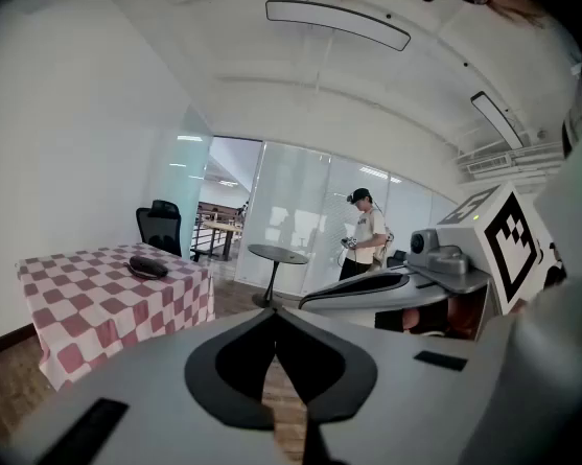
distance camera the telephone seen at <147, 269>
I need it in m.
0.519 m
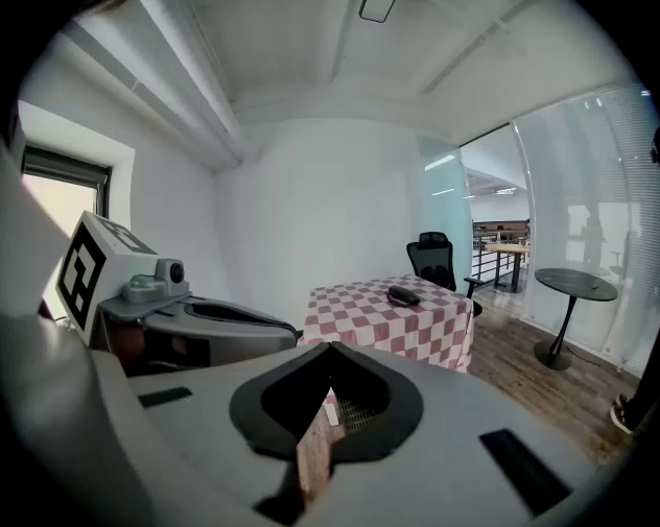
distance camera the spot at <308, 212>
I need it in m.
1.565 m
